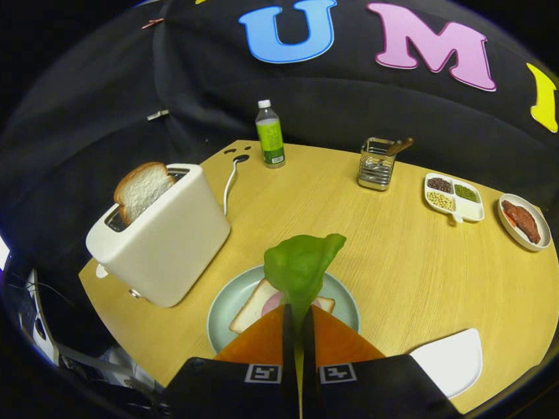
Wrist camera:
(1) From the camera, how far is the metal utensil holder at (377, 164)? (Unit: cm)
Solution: 42.1
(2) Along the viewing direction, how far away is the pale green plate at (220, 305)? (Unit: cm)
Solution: 26.7
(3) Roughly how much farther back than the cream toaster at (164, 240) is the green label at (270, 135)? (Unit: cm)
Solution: 27.0
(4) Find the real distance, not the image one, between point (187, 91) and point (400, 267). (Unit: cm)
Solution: 102.8
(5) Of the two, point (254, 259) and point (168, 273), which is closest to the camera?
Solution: point (168, 273)
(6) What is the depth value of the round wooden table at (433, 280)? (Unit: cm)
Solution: 26.1
